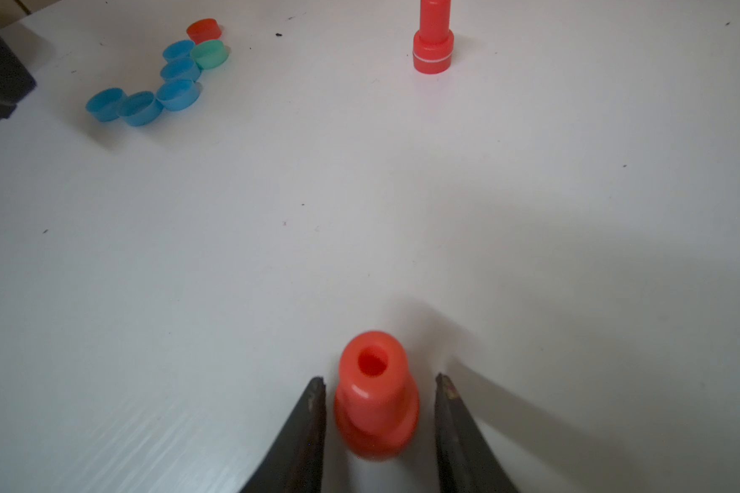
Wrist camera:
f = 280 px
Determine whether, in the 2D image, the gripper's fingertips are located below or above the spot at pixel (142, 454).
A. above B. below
A. above
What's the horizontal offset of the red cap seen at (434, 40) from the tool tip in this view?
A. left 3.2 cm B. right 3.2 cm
B. right 3.2 cm
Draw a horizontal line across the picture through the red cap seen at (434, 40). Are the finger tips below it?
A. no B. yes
B. yes
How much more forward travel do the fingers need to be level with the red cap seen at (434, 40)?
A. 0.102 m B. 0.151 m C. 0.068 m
B. 0.151 m
